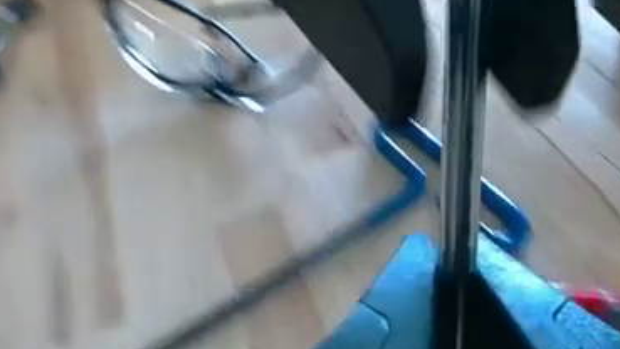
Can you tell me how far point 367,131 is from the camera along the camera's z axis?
302mm

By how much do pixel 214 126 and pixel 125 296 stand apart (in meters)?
0.11

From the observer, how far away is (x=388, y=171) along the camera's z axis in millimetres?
279

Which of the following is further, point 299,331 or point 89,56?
point 89,56

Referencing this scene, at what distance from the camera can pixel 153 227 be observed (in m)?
0.28

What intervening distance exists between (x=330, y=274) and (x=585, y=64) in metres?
0.21

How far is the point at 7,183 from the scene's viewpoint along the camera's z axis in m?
0.31

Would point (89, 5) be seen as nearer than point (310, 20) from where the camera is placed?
No

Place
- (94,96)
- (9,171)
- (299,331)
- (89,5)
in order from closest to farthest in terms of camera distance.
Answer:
(299,331) → (9,171) → (94,96) → (89,5)

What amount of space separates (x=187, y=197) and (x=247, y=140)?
4.7cm

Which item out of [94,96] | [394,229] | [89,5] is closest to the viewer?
[394,229]

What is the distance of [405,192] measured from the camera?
26.3cm

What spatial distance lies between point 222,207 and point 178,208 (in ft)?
0.07

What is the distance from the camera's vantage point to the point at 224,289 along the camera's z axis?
246 millimetres

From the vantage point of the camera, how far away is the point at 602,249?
0.23 metres

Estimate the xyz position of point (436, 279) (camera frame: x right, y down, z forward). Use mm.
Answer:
(20, 16, 82)

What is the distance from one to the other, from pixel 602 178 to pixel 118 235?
0.24 meters

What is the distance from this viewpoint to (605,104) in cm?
29.2

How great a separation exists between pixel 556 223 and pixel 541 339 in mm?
203

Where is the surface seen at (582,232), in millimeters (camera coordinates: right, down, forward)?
(127, 27, 238)

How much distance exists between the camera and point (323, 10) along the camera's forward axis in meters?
0.08

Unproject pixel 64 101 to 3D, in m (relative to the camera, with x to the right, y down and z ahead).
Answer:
(-0.145, -0.044, 0.352)

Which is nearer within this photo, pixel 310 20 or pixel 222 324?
pixel 310 20
